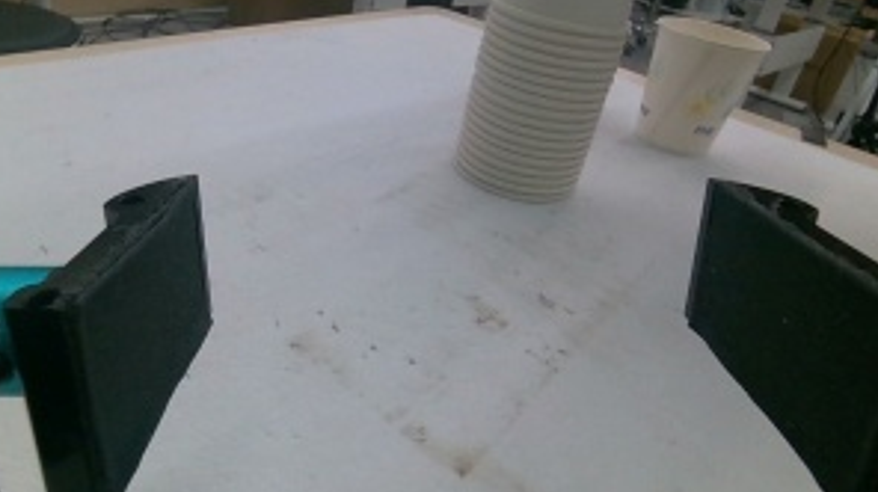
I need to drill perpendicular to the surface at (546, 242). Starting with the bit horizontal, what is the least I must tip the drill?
about 90°
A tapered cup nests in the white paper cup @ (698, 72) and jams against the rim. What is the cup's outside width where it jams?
about 6.4 cm
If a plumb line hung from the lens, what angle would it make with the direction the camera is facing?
about 59°
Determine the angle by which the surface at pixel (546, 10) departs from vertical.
about 9°
